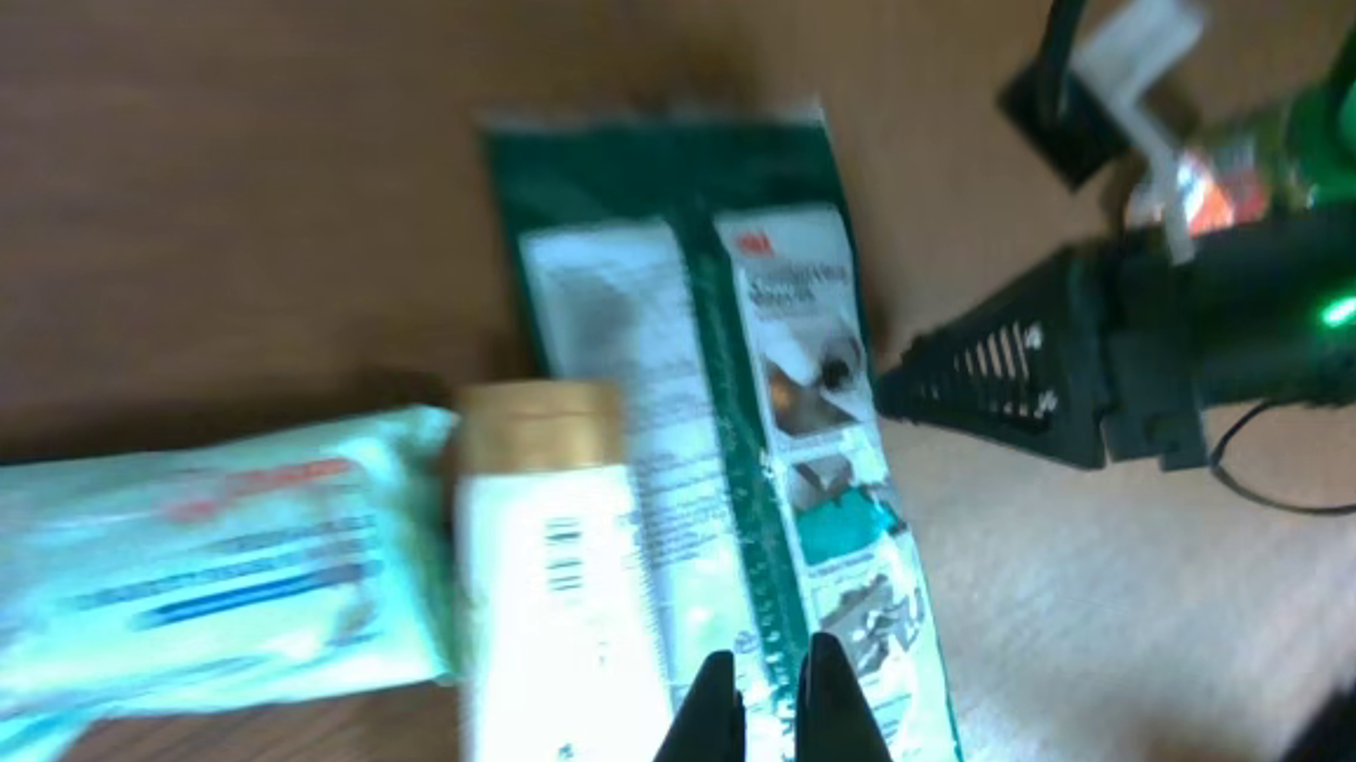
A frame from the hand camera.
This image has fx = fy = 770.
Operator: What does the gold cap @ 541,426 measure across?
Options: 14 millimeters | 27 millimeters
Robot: 27 millimeters
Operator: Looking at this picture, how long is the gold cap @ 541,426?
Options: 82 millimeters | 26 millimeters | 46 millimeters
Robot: 46 millimeters
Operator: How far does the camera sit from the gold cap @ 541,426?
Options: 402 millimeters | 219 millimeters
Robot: 219 millimeters
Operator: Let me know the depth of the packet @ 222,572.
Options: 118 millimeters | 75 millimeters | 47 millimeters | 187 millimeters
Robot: 187 millimeters
